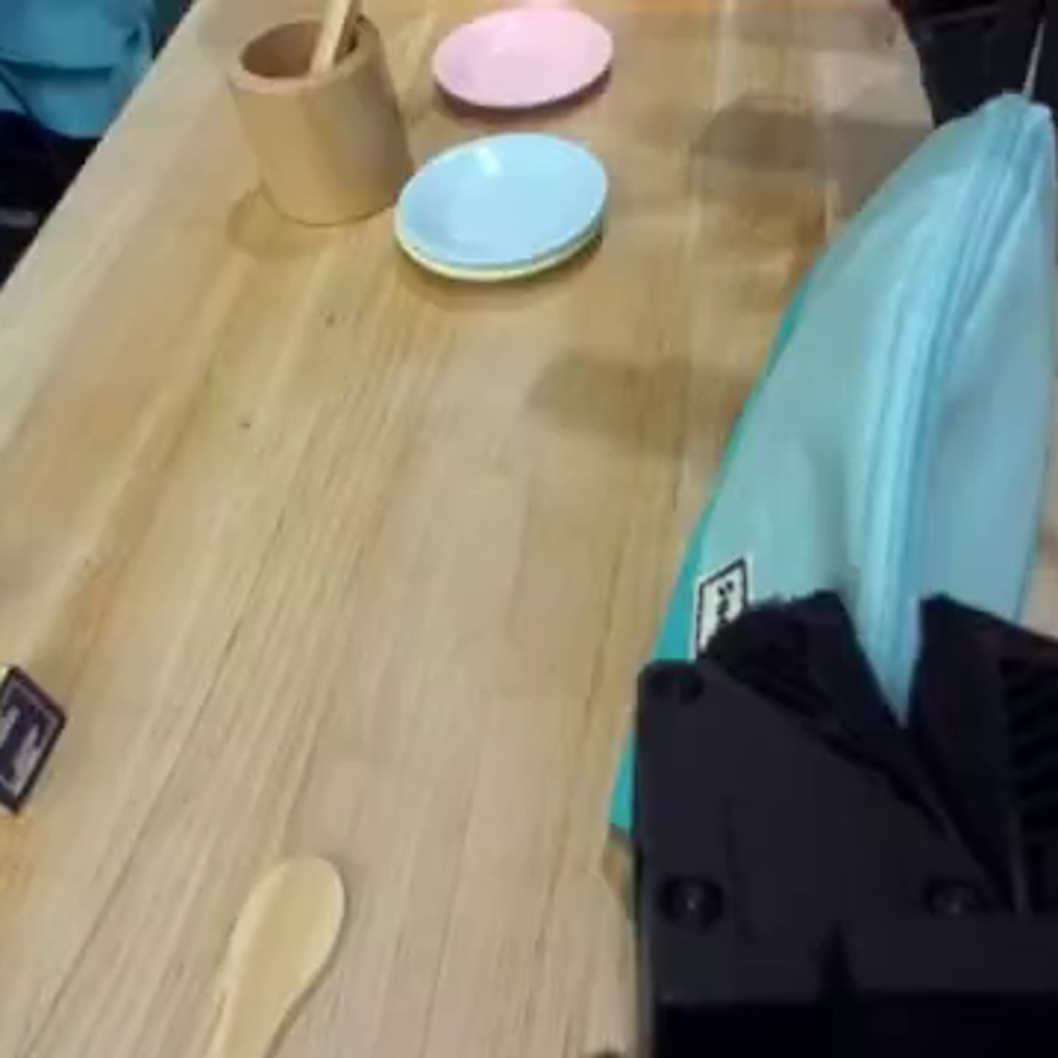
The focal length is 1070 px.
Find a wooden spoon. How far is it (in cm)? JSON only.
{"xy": [289, 921], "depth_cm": 25.1}
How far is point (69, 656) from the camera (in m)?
0.306
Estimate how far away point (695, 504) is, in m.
0.322
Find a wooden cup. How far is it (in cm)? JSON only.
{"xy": [321, 119], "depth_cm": 38.8}
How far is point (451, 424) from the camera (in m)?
0.350
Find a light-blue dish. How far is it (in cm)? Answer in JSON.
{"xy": [504, 195], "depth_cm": 40.8}
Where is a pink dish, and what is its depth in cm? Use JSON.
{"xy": [524, 57], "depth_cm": 47.5}
